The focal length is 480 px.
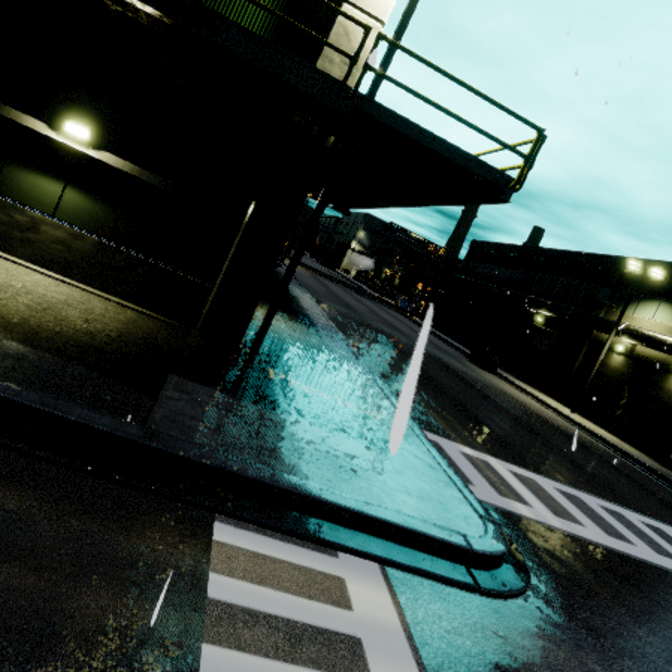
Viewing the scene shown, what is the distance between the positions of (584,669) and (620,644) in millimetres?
1282

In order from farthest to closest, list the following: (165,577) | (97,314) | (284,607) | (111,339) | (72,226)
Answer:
(72,226) > (97,314) > (111,339) > (284,607) > (165,577)

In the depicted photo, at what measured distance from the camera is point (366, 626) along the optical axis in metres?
4.61

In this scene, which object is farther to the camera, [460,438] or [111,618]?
[460,438]

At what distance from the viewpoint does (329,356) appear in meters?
13.7

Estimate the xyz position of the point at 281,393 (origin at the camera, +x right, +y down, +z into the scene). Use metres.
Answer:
(-0.99, 0.99, 8.73)

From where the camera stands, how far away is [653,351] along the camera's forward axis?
28.5 m

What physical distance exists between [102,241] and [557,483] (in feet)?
40.8

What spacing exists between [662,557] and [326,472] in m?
8.82

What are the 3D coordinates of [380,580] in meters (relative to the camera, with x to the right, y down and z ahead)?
(0.46, 2.55, 5.36)

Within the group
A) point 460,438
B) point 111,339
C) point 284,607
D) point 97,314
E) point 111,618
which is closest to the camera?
point 111,618

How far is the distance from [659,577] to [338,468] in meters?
7.16

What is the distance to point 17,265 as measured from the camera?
9.23m

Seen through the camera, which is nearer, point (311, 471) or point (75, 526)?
point (75, 526)

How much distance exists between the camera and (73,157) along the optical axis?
9.23 metres

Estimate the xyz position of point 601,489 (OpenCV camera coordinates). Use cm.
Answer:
(775, 439, 1461)

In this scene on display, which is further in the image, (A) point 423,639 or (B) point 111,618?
(A) point 423,639

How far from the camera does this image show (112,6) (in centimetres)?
738

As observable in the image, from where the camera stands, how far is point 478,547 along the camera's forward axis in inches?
255

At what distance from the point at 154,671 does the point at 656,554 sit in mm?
11301

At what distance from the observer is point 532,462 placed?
45.5 feet

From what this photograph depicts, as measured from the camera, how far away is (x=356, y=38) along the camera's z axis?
9.30m

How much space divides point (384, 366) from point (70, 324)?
11683 millimetres
